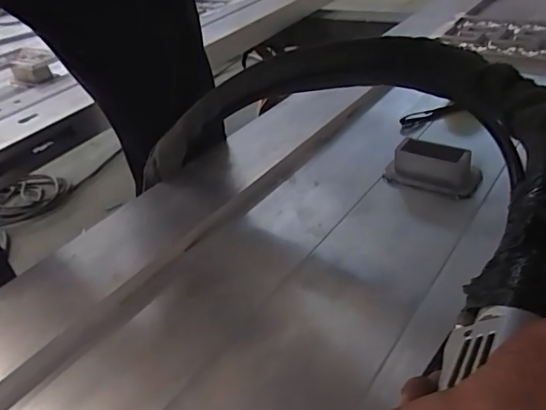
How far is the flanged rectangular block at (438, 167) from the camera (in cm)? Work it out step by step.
Edges: (393, 158), (482, 179)
Real size ≈ 9.8 cm
Apparent size = sqrt((482 - 393)^2 + (179 - 158)^2) = 91 px
Focal length ≈ 470 px
Distance from the camera = focal length * real size / apparent size = 470 * 9.8 / 91 = 50.6 cm
